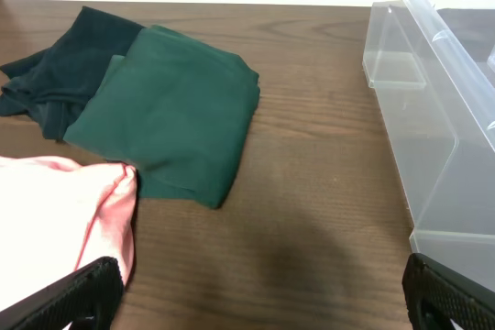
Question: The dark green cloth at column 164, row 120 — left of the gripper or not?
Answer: yes

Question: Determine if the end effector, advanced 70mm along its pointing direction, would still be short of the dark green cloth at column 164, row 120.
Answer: yes

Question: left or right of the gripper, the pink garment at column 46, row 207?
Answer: left

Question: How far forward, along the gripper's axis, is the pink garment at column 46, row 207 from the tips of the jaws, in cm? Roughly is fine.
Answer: 10

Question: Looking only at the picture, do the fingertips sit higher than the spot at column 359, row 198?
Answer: no

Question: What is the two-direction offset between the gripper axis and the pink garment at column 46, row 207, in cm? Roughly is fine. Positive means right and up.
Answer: (-14, -4)

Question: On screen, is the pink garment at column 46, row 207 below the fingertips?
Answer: no

